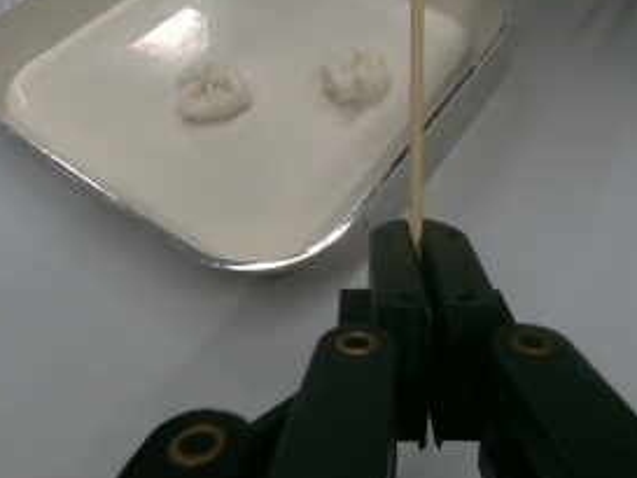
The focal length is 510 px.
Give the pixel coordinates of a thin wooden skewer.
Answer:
[416,82]

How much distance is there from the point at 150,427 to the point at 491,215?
11.2cm

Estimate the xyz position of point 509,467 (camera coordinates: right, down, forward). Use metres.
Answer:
(0.024, 0.029, 0.062)

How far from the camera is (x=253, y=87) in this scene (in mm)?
184

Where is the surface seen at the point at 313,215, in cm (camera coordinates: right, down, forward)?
(-0.1, -0.7, 15.6)

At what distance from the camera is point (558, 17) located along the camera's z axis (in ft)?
0.661

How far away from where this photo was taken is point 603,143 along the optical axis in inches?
6.58

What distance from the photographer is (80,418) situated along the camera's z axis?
0.131 metres

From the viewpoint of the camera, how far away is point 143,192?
0.163 m

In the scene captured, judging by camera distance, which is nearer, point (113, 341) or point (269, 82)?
point (113, 341)

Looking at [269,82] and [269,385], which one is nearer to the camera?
[269,385]

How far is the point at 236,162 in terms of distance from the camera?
0.167m

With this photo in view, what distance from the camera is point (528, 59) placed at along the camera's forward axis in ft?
0.621

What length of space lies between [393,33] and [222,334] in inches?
5.20

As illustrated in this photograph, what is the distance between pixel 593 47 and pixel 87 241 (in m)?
0.197

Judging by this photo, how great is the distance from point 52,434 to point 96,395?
13 millimetres

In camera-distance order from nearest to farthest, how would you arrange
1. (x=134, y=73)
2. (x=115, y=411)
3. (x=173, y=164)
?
(x=115, y=411), (x=173, y=164), (x=134, y=73)

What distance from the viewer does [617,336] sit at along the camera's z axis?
0.436 feet
